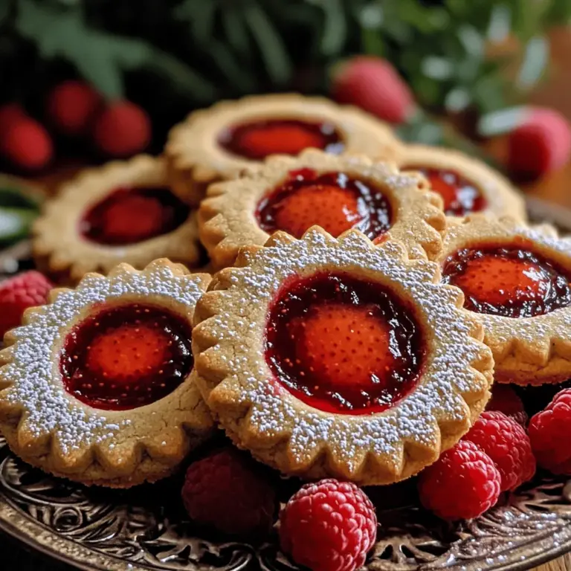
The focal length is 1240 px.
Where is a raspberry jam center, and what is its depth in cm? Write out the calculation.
Position in the image: (343, 344)
Edges: (268, 316), (418, 372)
Apparent size = sqrt((418 - 268)**2 + (372 - 316)**2) = 160 px
Real size ~ 3.5 cm
Depth = focal length * real size / apparent size = 1240 * 3.5 / 160 = 27.1 cm
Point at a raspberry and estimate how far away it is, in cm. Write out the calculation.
Position in the image: (230, 494)
Edges: (188, 470), (273, 520)
Apparent size = sqrt((273 - 188)**2 + (520 - 470)**2) = 99 px
Real size ~ 2.0 cm
Depth = focal length * real size / apparent size = 1240 * 2.0 / 99 = 25.1 cm
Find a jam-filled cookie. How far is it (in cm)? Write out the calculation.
Position in the image: (340, 357)
Edges: (195, 319), (487, 397)
Apparent size = sqrt((487 - 195)**2 + (397 - 319)**2) = 302 px
Real size ~ 6.5 cm
Depth = focal length * real size / apparent size = 1240 * 6.5 / 302 = 26.7 cm
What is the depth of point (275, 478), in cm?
26.7
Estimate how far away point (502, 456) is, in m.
0.264
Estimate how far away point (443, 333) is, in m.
0.270
